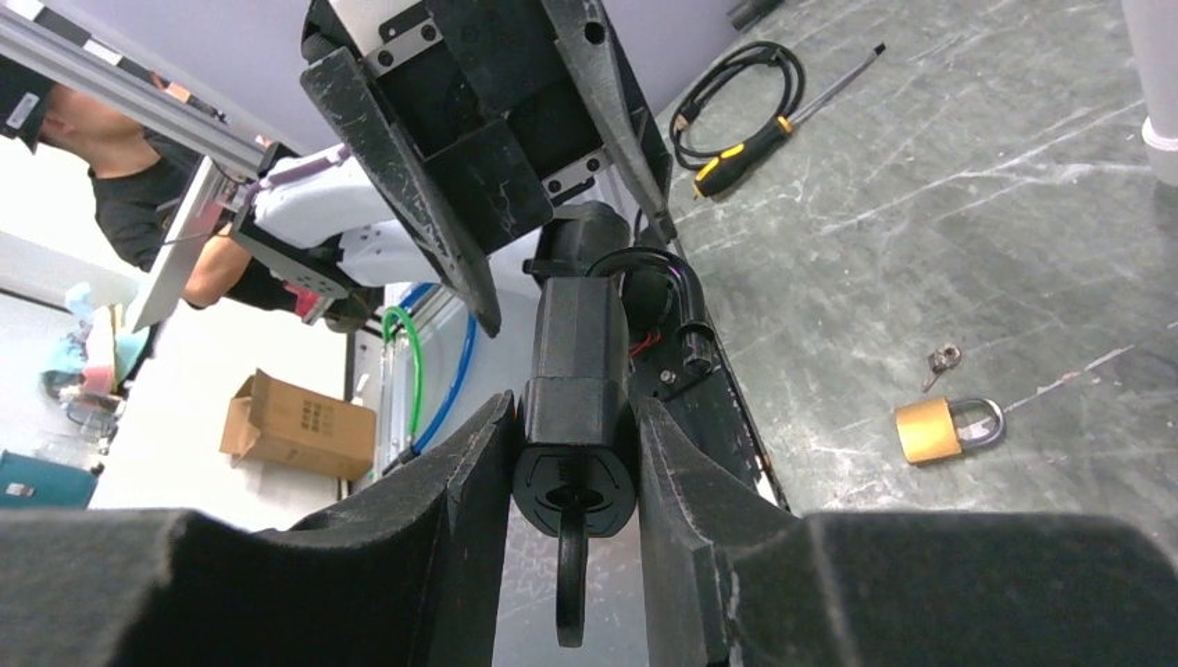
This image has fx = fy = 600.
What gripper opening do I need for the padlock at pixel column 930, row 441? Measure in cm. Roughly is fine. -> 3 cm.
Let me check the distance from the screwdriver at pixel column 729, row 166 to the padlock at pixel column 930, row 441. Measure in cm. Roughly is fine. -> 31 cm.
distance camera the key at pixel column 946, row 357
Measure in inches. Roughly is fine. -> 15 in.
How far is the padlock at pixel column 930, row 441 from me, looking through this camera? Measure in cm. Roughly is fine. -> 36 cm.
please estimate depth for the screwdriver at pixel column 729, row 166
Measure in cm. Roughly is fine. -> 57 cm.
